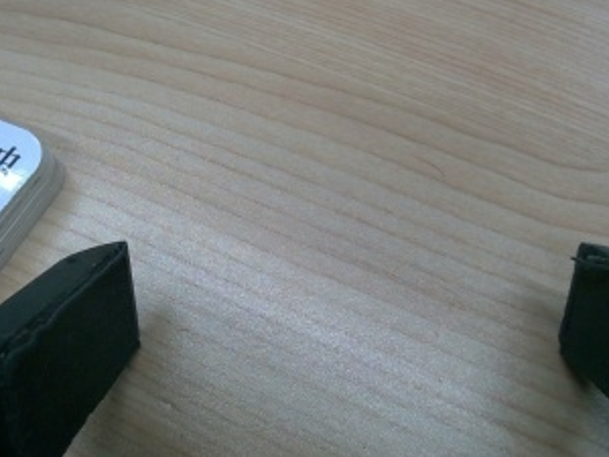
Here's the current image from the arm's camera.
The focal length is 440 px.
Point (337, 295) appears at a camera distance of 10.0 centimeters.
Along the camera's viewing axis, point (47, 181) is 10.9 centimeters out.
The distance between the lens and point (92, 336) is 7.0 centimeters.
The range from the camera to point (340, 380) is 9.2 centimeters.
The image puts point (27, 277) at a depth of 10.3 centimeters.
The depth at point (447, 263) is 10.3 centimeters.
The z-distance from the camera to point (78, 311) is 6.7 centimeters.
